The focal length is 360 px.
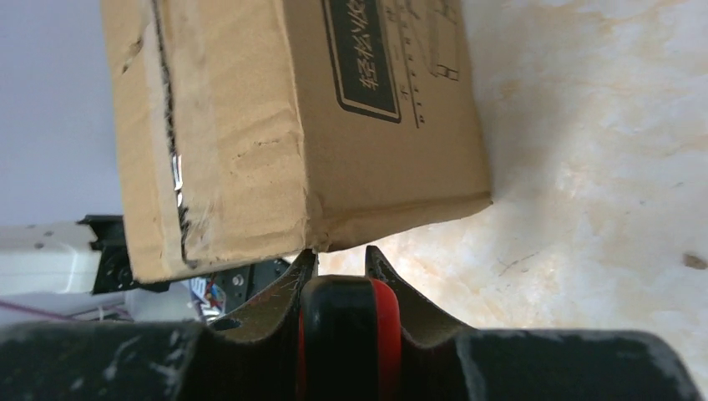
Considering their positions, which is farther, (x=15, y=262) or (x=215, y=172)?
(x=15, y=262)

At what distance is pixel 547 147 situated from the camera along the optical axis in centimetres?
23.1

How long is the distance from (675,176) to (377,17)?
181 millimetres

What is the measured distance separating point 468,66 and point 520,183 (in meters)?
0.091

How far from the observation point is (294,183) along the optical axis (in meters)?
0.138

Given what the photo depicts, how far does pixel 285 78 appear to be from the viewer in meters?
0.139

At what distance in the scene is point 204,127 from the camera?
0.169m

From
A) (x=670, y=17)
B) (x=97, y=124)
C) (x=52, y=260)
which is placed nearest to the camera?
(x=670, y=17)

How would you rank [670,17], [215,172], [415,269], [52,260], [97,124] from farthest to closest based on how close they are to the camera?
[97,124]
[52,260]
[415,269]
[670,17]
[215,172]

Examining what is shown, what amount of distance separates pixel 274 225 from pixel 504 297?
185mm

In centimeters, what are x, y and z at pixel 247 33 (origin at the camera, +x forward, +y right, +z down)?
(14.8, -4.4, -7.0)

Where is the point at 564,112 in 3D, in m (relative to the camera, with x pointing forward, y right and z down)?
(0.224, 0.132, -0.057)

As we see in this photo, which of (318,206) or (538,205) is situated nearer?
(318,206)

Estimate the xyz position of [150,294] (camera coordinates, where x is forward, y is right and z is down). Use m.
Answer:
(0.648, -0.369, 0.165)

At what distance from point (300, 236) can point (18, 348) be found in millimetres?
105

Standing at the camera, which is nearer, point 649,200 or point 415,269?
point 649,200

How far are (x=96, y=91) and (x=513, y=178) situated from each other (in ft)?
2.199

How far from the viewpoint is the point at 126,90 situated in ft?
0.691

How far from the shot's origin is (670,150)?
0.193m

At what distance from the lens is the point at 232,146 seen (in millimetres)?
158

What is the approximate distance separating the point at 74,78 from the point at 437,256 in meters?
0.639

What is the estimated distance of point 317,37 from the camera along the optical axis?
0.152 metres

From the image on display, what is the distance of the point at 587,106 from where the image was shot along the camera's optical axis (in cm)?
21.6
